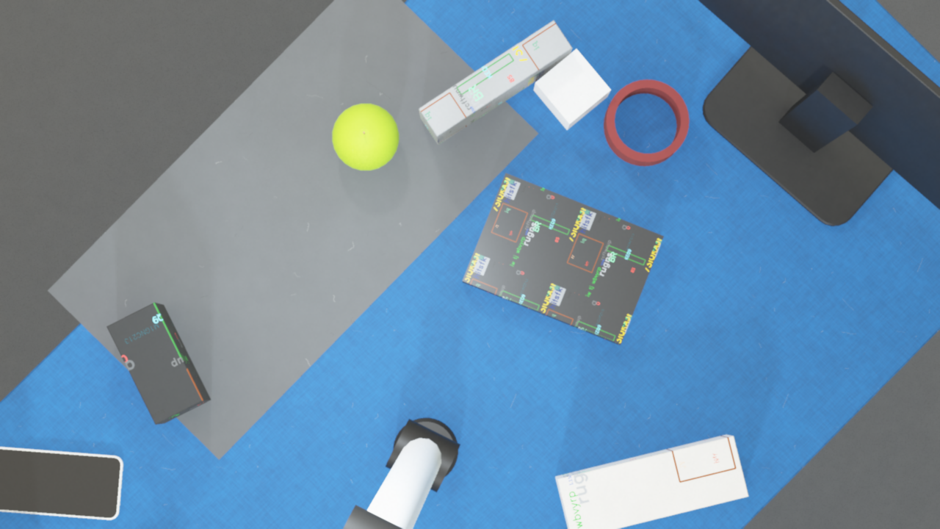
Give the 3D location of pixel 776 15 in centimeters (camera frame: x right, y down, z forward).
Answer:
(31.5, -25.6, 216.4)

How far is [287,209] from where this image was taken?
2.45 meters

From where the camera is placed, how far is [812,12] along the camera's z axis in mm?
2056

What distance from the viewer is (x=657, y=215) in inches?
96.64

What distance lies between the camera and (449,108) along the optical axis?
93.35 inches

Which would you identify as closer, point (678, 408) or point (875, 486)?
point (678, 408)

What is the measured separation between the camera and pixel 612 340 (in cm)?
241.7

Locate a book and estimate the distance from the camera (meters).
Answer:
(562, 258), 2.422 meters

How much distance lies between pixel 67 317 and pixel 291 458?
1.00m

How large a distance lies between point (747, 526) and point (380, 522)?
1.67 meters

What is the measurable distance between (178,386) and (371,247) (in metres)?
0.28

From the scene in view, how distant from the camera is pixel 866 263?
245.2 cm

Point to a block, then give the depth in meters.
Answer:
(571, 89), 2.401 meters

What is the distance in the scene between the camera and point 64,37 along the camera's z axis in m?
3.35

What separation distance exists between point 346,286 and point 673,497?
1.473 feet

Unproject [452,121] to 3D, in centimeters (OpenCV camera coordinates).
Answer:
(-2.0, -16.1, 237.0)

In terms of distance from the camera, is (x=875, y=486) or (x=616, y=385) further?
(x=875, y=486)

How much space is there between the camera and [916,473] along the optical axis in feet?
10.89
